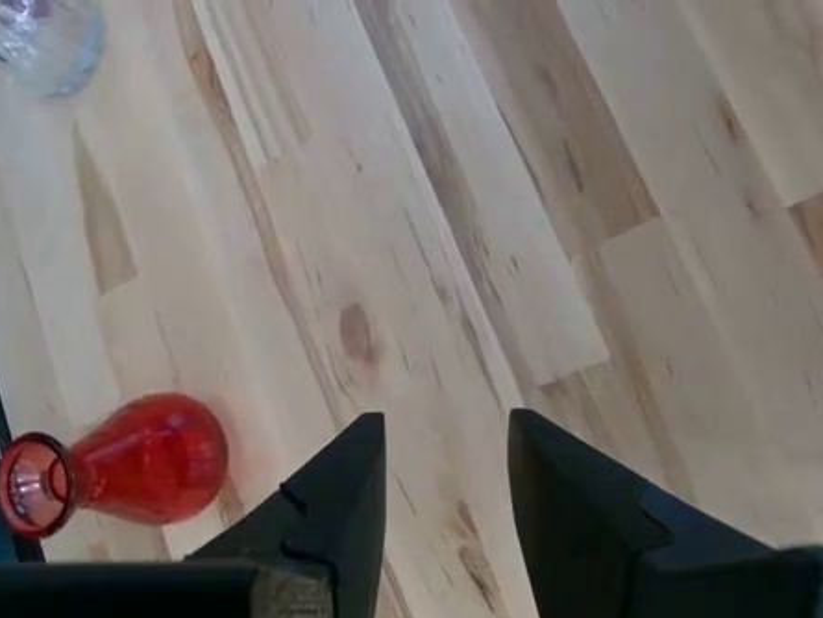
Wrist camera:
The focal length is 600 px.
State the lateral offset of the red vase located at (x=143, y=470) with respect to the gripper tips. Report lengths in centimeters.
left by 12.8 centimeters
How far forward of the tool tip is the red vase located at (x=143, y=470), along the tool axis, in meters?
0.145 meters
